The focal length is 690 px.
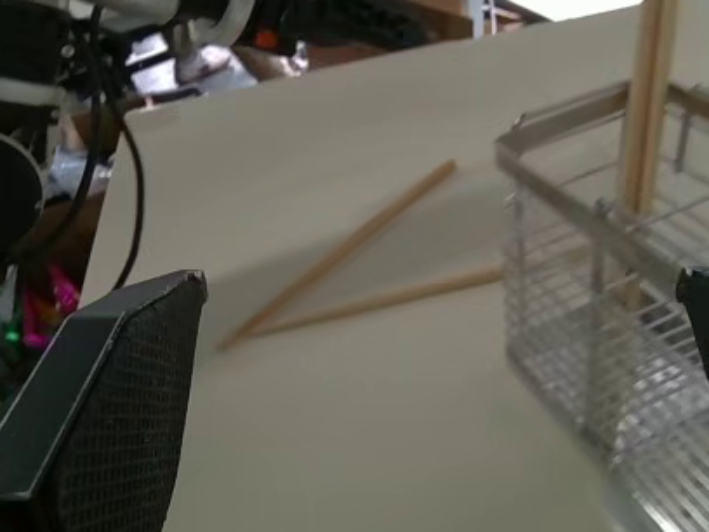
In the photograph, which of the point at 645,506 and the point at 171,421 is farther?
the point at 645,506

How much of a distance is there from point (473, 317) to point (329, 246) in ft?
0.397

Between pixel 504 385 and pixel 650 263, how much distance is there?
0.493ft

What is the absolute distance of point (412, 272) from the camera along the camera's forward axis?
433 mm

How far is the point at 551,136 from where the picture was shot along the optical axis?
29.3 cm

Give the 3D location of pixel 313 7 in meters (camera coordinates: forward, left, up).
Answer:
(0.373, 0.023, 0.142)

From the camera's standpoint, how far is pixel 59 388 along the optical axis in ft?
0.212

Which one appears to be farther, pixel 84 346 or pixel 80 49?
pixel 80 49

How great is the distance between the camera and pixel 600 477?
30.2 cm

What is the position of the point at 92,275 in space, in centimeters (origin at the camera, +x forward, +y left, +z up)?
(47.9, 18.5, -0.7)

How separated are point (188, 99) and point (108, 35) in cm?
33.6

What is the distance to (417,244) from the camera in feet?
1.492

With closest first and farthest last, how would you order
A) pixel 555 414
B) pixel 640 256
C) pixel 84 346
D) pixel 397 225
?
pixel 84 346, pixel 640 256, pixel 555 414, pixel 397 225

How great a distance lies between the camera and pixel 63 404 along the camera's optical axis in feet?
0.206

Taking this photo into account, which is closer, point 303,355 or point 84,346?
point 84,346

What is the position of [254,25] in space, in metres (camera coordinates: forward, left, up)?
(0.368, 0.054, 0.131)

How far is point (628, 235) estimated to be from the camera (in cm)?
22.4

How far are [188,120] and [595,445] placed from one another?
1.625ft

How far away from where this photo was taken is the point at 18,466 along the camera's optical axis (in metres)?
0.057

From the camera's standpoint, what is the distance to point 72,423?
0.061 metres

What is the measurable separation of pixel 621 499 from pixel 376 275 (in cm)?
19.8

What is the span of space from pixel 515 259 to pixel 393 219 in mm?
171

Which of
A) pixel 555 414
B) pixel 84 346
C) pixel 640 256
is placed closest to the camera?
pixel 84 346
